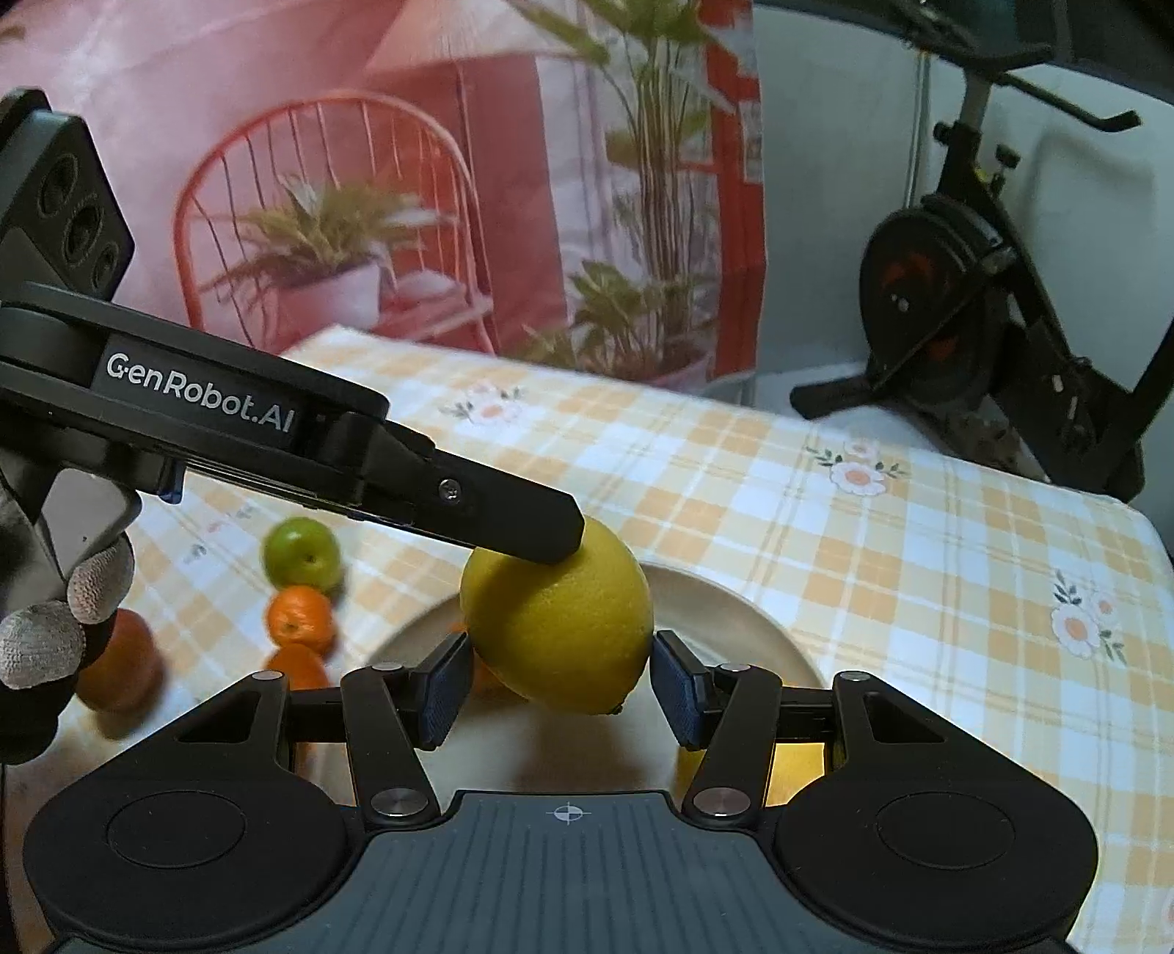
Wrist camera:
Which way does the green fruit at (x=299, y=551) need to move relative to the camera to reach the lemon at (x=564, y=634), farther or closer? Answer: closer
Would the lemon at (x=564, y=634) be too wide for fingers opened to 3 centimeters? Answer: Yes.
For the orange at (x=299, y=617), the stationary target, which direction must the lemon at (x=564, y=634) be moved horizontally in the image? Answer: left
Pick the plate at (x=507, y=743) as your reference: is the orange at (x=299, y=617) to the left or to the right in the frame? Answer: left
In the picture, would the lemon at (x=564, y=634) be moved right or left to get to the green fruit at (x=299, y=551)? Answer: left
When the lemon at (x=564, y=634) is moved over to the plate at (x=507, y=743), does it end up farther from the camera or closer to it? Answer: farther
